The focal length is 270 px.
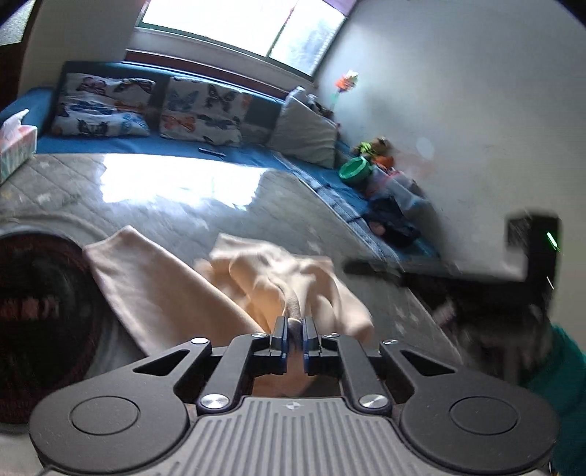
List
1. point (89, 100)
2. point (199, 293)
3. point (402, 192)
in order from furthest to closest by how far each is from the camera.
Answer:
point (402, 192), point (89, 100), point (199, 293)

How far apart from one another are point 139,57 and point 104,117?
2.542ft

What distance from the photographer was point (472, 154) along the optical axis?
63.80 inches

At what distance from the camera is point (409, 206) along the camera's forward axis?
70.91 inches

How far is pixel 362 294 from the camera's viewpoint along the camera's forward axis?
0.428m

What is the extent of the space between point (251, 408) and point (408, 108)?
251.7cm

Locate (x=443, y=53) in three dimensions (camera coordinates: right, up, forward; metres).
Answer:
(1.277, 1.766, 1.606)

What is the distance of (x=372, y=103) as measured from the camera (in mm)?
2227

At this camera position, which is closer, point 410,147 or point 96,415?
point 96,415

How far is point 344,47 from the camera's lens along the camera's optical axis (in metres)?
2.380

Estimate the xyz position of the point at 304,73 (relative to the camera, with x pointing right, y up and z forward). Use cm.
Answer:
(9.2, 211.8, 263.8)

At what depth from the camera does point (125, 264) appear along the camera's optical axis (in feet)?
0.729

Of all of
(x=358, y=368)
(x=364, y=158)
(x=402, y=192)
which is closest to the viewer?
(x=358, y=368)

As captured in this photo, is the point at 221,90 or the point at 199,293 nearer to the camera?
the point at 199,293

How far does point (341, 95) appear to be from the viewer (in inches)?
97.66

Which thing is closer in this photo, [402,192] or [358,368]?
[358,368]

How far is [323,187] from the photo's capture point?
1754mm

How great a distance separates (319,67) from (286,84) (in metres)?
0.552

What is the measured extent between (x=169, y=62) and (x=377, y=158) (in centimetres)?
188.3

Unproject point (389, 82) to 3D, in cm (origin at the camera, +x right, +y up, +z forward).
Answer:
(86.8, 162.3, 206.4)

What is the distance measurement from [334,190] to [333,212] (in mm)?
1222

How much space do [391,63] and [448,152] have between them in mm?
1103

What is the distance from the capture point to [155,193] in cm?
38.9
